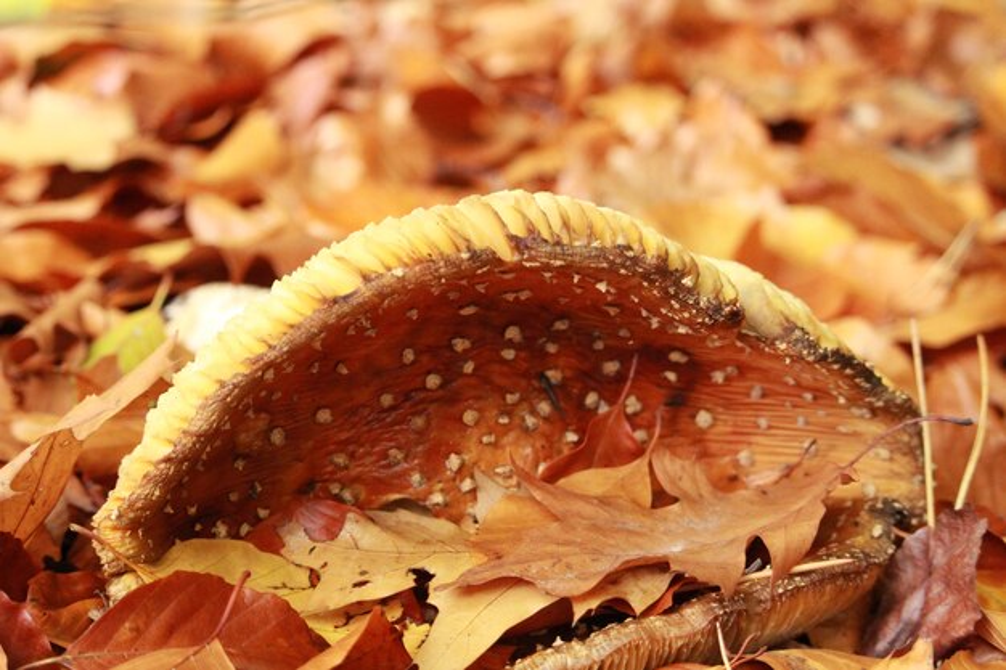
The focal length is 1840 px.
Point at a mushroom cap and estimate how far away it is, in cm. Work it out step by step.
Pixel: (494, 371)
Opposite edges: (153, 410), (866, 365)
Size in the image = √((866 - 153)² + (410 - 365)²) = 714 px
True size ≈ 13.9 cm
Depth = focal length × true size / size in the image = 1840 × 13.9 / 714 = 35.8 cm
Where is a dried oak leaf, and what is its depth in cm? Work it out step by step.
Pixel: (659, 532)
Opposite edges: (460, 577), (823, 506)
Size in the image = √((823 - 460)² + (577 - 506)²) = 370 px
True size ≈ 7.0 cm
Depth = focal length × true size / size in the image = 1840 × 7.0 / 370 = 34.8 cm
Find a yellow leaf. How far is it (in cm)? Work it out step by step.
Pixel: (376, 558)
Opposite edges: (290, 559), (465, 540)
Size in the image = √((465 - 290)² + (559 - 540)²) = 176 px
True size ≈ 3.4 cm
Depth = focal length × true size / size in the image = 1840 × 3.4 / 176 = 35.5 cm
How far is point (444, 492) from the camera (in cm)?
37.5
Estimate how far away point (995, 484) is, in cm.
41.1
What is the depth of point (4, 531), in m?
0.356
